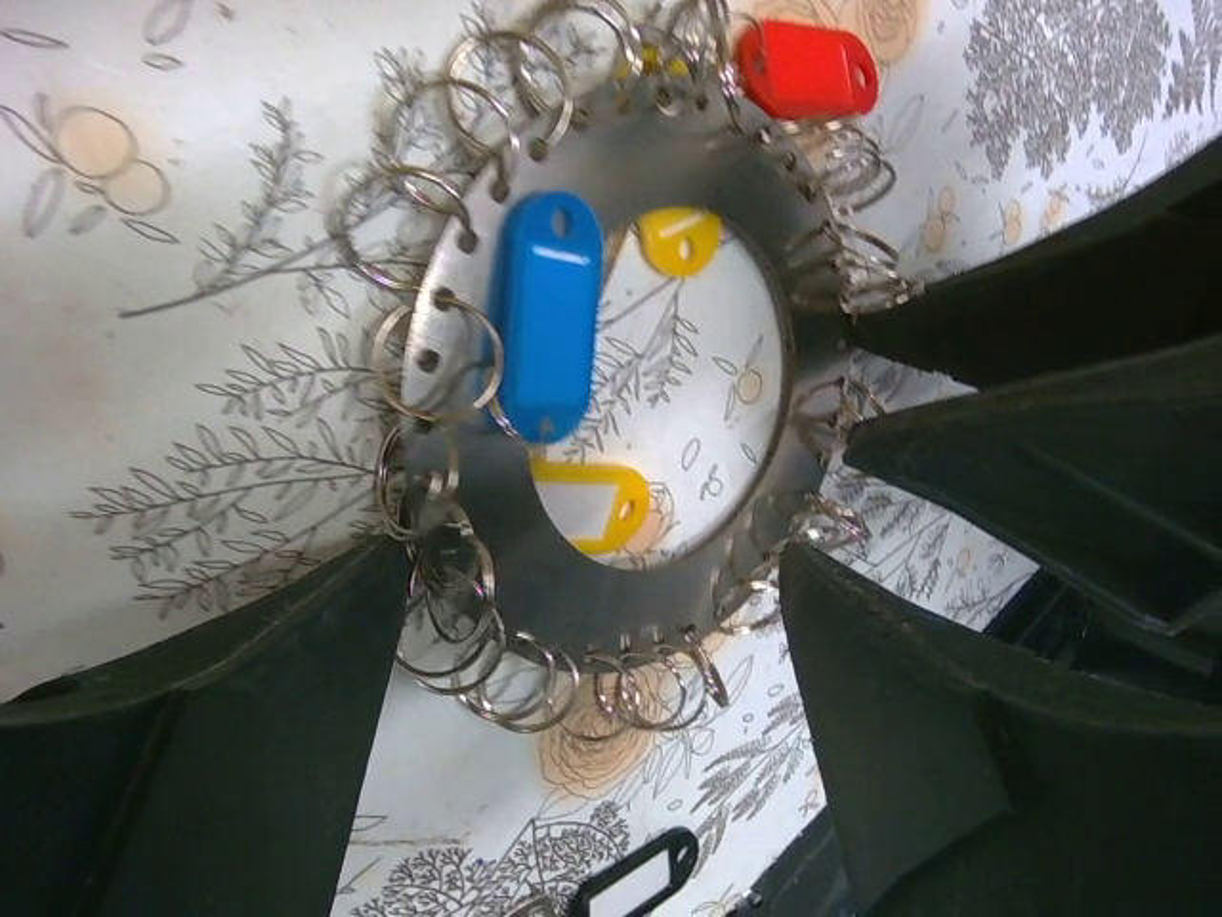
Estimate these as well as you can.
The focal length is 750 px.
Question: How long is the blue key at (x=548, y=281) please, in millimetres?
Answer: 49

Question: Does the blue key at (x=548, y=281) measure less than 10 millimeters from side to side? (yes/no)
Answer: no

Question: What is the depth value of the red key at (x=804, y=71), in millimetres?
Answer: 177

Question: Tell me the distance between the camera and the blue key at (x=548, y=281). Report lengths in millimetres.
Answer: 143

